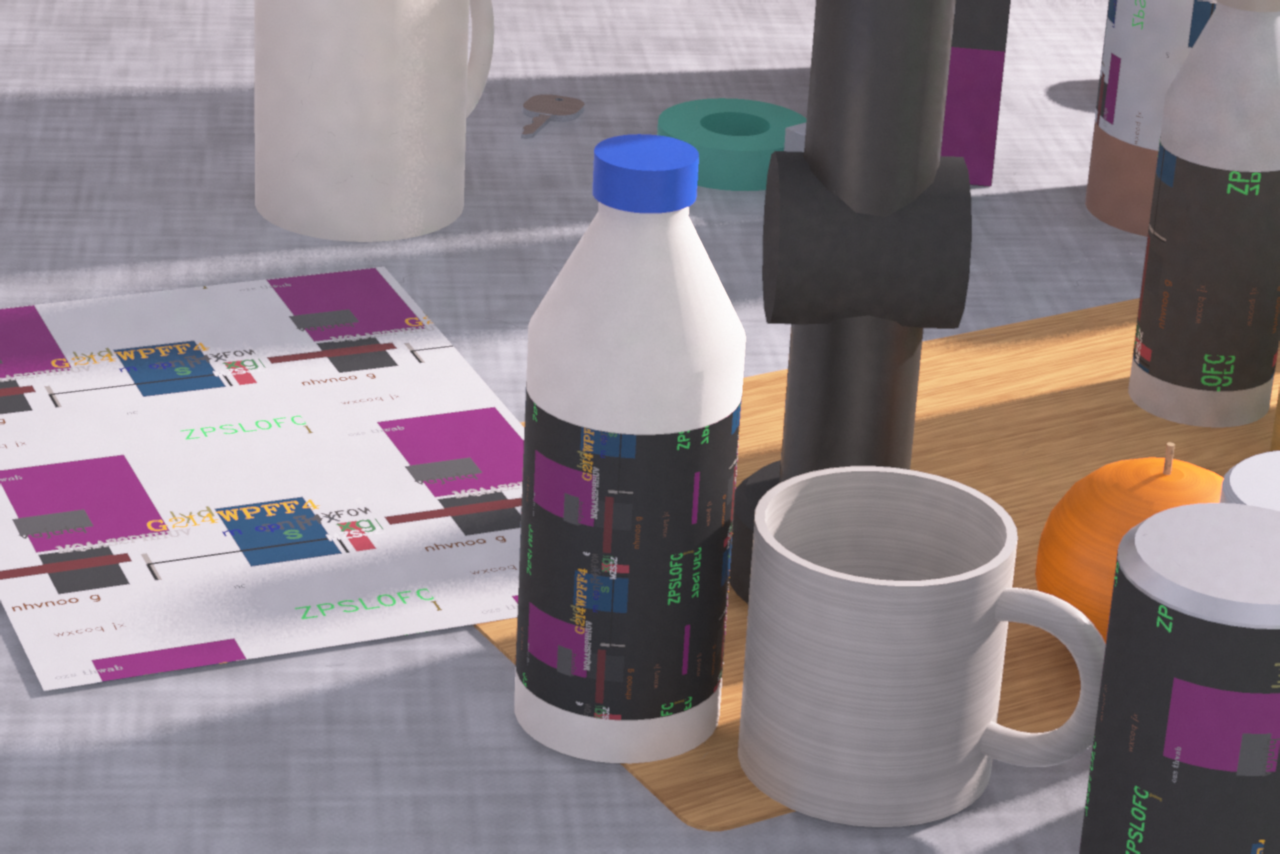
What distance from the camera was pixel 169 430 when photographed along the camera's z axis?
1.147 metres

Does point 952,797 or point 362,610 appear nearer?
point 952,797

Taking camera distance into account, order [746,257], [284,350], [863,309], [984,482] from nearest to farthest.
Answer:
[863,309], [984,482], [284,350], [746,257]

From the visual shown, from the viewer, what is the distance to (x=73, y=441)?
44.69 inches

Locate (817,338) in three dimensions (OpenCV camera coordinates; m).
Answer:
(0.057, -0.028, 1.005)

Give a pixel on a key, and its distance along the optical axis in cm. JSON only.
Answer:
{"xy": [549, 111], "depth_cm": 147.6}

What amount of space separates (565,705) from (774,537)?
81 mm

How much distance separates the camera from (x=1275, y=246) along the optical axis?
1.169 m

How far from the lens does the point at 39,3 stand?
1.595 metres

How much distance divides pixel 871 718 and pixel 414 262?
1.489 ft

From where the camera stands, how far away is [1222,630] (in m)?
0.809

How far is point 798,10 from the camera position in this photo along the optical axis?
5.402 ft

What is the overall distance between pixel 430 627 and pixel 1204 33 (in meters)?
0.370

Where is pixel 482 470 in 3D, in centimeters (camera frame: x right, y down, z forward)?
(-5.6, 1.6, 113.0)

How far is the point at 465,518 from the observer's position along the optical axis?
1095 mm

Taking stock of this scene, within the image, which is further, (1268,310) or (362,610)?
(1268,310)

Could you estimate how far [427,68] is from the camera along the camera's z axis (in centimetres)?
130.5

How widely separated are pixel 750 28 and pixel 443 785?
29.60 inches
